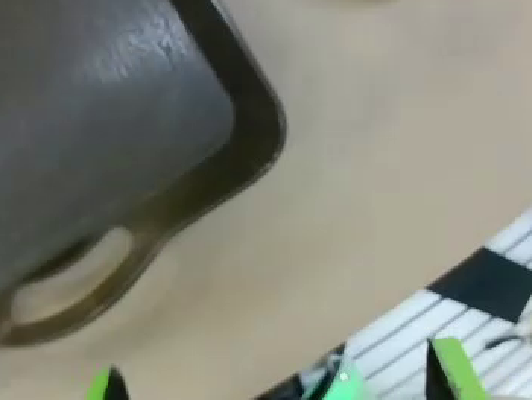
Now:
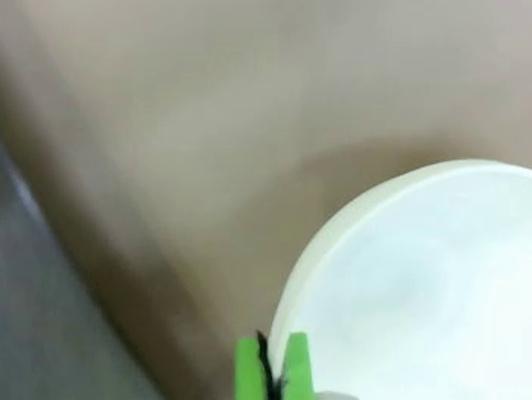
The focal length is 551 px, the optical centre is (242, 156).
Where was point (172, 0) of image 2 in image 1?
out of view
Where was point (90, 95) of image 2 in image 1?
out of view
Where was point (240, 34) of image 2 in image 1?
out of view
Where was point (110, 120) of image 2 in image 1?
out of view
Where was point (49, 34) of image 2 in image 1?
out of view
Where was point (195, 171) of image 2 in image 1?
out of view
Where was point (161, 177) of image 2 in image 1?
out of view
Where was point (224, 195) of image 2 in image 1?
out of view
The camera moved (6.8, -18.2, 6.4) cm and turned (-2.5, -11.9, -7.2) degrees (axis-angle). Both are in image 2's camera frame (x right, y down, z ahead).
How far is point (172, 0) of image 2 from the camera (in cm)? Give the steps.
Same point in image 1: out of view, so can't triangulate
Estimated depth ≈ 17.4 cm
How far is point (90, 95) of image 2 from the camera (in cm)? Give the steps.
Same point in image 1: out of view, so can't triangulate
Estimated depth ≈ 18.0 cm
